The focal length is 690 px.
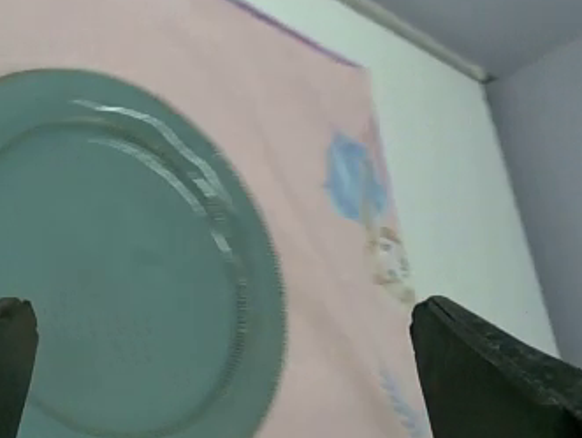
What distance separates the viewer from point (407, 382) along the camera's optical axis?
1.648 ft

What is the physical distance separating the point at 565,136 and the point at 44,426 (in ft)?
2.363

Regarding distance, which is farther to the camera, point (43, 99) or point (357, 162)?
point (357, 162)

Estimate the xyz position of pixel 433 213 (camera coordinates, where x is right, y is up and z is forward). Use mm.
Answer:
(129, 5, 636)

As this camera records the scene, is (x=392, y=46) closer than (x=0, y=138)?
No

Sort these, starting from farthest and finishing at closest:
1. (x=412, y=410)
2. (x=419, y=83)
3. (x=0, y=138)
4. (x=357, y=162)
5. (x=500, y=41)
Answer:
1. (x=500, y=41)
2. (x=419, y=83)
3. (x=357, y=162)
4. (x=412, y=410)
5. (x=0, y=138)

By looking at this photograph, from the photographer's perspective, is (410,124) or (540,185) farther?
(540,185)

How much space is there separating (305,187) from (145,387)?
21.6 centimetres

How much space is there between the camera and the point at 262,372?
384 millimetres

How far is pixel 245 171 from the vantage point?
455 millimetres

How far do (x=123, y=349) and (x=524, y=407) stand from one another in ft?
0.867

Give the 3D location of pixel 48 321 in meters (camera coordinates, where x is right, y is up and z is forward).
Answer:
(-0.110, -0.046, 0.305)

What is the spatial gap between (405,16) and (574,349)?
412 mm

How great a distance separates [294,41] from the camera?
56.6 centimetres

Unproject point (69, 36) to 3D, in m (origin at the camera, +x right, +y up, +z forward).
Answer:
(-0.126, 0.104, 0.385)

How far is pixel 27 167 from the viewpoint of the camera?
0.328 m

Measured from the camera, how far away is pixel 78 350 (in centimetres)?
31.1

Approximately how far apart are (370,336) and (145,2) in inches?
10.77

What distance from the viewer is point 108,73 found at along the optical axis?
396 mm

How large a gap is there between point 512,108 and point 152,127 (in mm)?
612

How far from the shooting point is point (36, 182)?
328 millimetres

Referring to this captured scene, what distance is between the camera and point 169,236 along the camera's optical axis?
380 mm

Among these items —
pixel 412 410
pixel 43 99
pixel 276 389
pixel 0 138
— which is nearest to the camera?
pixel 0 138
